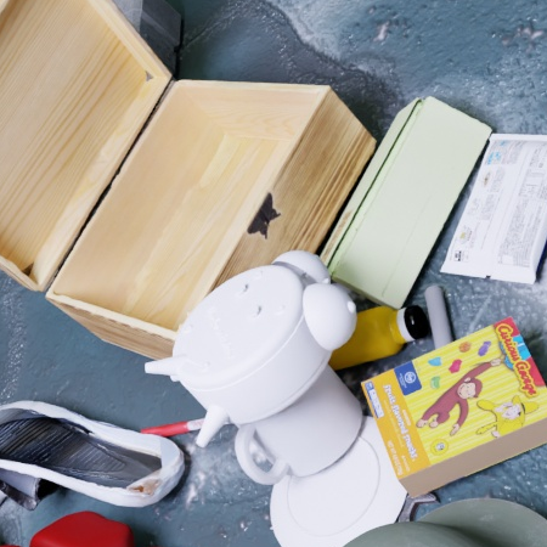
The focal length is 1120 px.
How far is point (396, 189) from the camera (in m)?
0.963
